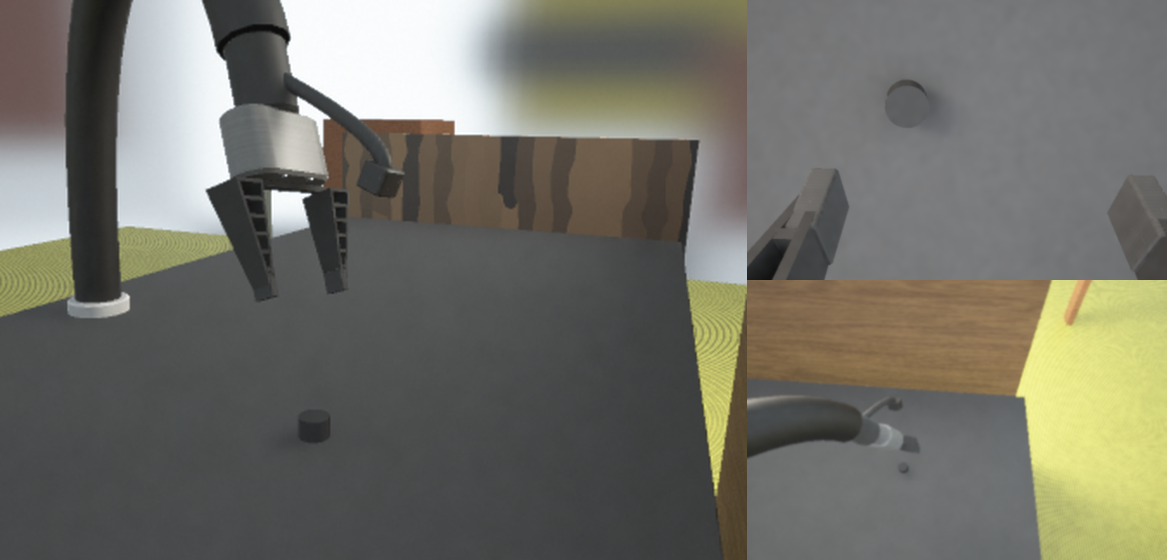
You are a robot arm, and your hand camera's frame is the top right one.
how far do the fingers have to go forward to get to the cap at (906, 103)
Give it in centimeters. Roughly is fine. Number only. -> 11
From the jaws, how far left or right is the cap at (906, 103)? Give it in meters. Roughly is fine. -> left: 0.04
